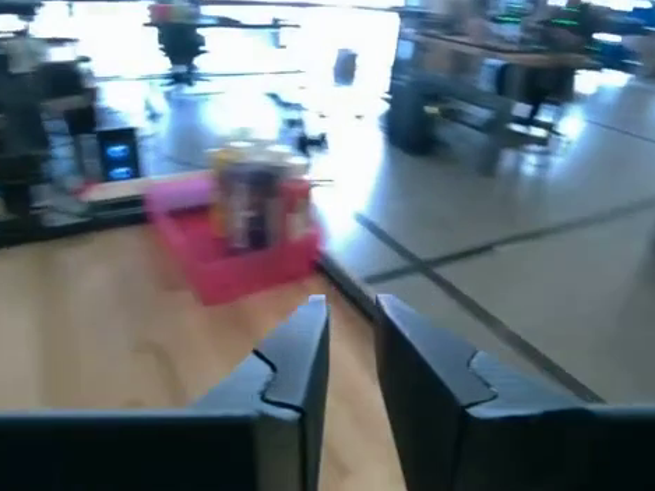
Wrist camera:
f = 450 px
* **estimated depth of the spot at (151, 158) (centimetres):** 307.8
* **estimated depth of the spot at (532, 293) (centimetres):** 209.1
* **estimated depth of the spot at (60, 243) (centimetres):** 66.5
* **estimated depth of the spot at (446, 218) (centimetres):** 270.3
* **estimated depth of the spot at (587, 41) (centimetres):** 312.6
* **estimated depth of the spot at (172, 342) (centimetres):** 50.9
